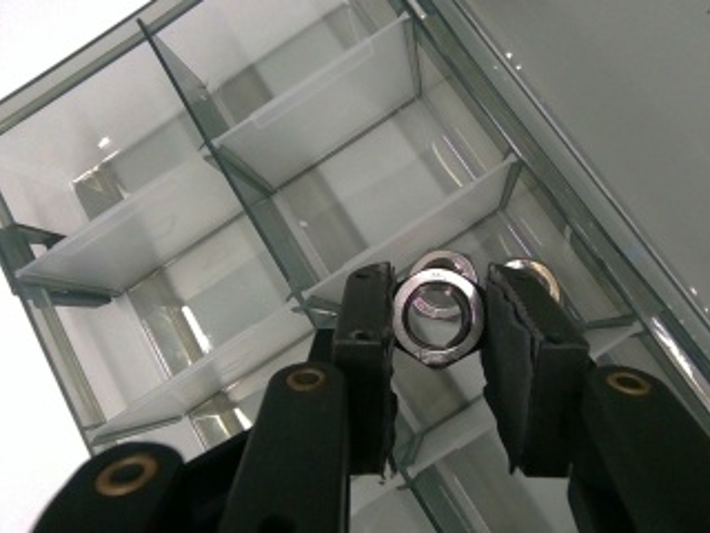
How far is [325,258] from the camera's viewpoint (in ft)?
0.53

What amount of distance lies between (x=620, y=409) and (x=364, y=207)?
0.11 metres

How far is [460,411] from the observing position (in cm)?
14.6

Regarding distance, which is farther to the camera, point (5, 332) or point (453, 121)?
point (5, 332)

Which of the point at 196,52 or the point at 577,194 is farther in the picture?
the point at 196,52

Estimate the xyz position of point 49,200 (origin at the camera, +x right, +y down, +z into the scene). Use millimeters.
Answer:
(-112, -24, 185)

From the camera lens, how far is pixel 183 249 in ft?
0.56

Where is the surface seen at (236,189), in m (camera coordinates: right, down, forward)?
(-0.031, -0.020, 0.131)

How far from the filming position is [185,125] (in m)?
0.18

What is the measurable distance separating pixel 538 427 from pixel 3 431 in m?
0.19

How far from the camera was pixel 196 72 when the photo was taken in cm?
18.4

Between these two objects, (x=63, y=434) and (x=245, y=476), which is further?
(x=63, y=434)

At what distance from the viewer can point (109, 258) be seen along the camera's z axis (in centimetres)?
15.0

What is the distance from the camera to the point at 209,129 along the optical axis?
142 mm

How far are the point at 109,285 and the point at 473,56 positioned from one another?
0.14 metres

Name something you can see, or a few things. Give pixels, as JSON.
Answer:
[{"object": "metal nut", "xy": [438, 318]}]

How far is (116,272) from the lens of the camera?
0.16 meters
